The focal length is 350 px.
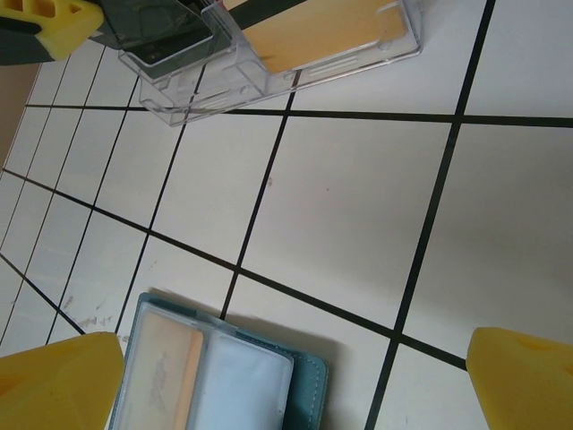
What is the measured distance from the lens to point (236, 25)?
0.20m

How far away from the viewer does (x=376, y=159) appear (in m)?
0.18

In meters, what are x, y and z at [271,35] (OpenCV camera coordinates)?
(-0.008, -0.103, 0.198)

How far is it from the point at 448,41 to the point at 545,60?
0.04 m

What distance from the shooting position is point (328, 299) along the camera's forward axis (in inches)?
6.85

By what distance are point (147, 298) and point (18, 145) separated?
41.7 cm

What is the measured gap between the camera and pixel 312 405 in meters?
0.15

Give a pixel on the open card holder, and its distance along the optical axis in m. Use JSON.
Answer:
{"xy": [225, 381], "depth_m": 0.182}

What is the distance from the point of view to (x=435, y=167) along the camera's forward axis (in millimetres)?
158

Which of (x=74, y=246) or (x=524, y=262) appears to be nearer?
(x=524, y=262)

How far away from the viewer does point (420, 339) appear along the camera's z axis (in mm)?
146

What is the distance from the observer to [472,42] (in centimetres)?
16.2

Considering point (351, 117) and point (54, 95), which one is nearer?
point (351, 117)

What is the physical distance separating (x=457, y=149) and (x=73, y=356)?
0.515 ft

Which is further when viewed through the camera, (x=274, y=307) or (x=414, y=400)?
(x=274, y=307)

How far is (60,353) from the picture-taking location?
0.254 ft

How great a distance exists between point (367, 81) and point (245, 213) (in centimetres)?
10.3

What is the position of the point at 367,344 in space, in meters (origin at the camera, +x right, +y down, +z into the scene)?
(0.037, 0.056, 0.158)

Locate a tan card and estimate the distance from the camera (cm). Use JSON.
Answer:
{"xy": [166, 371], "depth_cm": 20.9}
